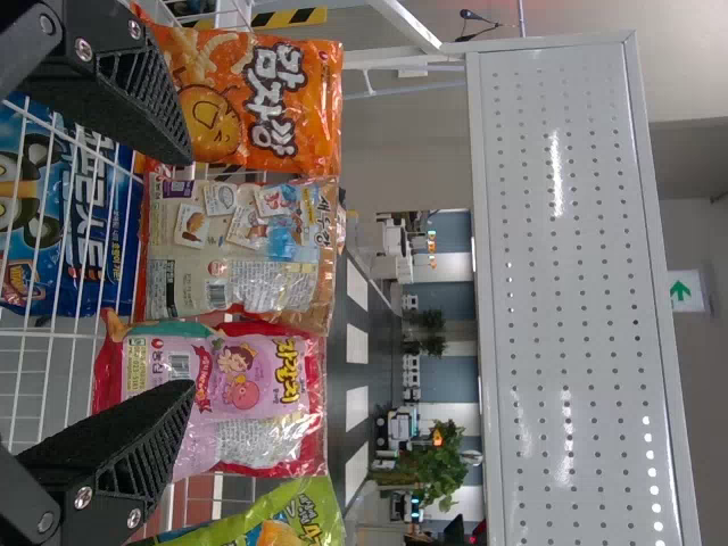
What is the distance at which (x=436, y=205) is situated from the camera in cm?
238.9

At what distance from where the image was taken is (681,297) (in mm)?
2231

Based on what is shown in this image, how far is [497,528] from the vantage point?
42.9 centimetres

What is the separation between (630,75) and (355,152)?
1.42 m

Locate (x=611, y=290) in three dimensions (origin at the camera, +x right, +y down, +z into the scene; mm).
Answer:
(250, 21, 460)

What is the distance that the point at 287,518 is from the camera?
1.444 ft

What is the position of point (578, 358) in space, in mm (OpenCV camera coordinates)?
(211, 90, 450)

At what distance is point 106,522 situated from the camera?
0.11 m

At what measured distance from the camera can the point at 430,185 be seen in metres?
2.17

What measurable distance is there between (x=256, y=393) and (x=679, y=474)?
0.40 m

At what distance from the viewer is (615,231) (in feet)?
1.54

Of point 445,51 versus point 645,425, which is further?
point 445,51

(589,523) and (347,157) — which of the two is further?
(347,157)

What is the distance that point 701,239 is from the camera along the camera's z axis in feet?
7.33

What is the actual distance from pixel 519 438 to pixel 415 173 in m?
1.70

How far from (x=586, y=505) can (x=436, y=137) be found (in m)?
1.51

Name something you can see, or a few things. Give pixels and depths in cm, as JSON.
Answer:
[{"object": "beige bag", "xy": [241, 245], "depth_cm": 43.4}, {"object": "white perforated panel", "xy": [569, 284], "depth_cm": 46.5}]

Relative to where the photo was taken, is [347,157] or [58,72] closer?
[58,72]
